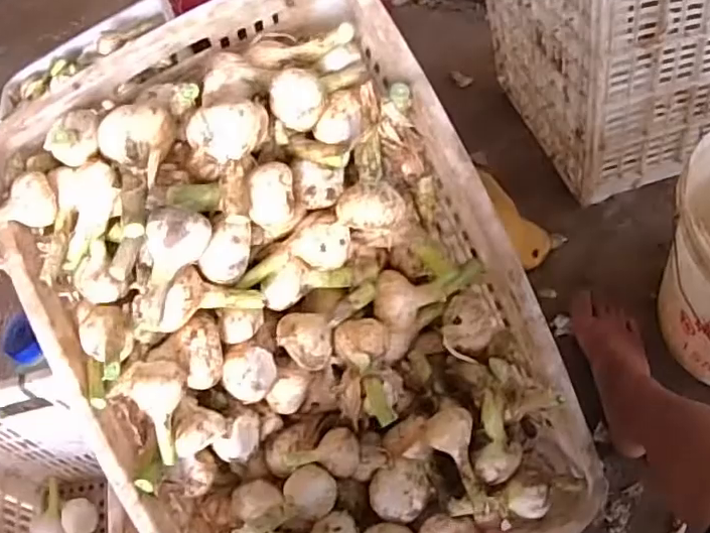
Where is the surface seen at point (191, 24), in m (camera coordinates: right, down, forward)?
(-0.128, -0.198, 0.460)

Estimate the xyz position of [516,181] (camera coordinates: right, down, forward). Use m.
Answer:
(0.268, -0.145, 1.002)

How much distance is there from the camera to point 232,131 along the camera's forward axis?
1.431 feet

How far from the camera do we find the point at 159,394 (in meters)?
0.43

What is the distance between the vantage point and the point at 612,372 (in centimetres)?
70.6

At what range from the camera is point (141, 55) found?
1.506 ft

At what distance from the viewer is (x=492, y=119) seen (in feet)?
3.62

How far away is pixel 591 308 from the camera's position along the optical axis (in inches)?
31.67

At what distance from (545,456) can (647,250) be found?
482mm

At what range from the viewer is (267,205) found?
46.4 cm

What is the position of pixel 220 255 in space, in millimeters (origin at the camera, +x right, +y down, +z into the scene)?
(-101, -10, 460)

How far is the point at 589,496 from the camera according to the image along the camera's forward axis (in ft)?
1.54

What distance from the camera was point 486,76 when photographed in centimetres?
117.3

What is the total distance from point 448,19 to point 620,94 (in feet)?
2.35
